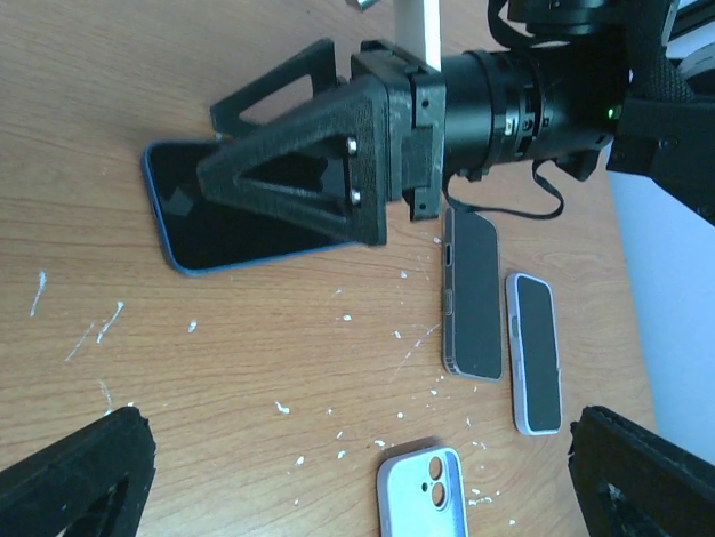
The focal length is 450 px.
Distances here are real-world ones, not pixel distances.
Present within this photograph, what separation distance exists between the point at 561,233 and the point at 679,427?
15.21 inches

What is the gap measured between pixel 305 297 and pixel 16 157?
0.16 metres

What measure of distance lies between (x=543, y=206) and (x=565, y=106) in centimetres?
34.1

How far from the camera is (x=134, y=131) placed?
0.22 meters

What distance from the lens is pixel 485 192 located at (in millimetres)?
447

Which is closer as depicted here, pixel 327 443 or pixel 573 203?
pixel 327 443

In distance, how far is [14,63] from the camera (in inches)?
7.57

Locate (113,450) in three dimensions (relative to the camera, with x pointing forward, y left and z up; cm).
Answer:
(8.0, 4.4, -3.3)

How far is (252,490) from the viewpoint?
228 mm

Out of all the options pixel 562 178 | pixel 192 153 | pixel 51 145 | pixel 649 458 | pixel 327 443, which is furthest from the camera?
pixel 562 178

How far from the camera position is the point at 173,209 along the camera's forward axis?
8.82 inches

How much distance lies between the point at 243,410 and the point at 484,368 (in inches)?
8.38

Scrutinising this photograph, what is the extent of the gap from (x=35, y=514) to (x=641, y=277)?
0.83 m

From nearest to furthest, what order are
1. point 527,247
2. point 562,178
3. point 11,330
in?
1. point 11,330
2. point 527,247
3. point 562,178

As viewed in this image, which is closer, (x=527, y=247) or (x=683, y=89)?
(x=683, y=89)

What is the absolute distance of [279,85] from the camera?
0.24 meters

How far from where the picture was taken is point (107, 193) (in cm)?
20.8

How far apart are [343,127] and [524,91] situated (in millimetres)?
100

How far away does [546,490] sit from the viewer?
422 millimetres

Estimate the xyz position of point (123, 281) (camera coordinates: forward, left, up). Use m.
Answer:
(0.206, 0.109, -0.006)

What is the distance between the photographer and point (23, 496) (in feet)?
0.20

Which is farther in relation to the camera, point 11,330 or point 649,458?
point 11,330

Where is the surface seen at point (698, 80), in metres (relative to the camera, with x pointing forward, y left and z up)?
(0.183, -0.140, 0.077)
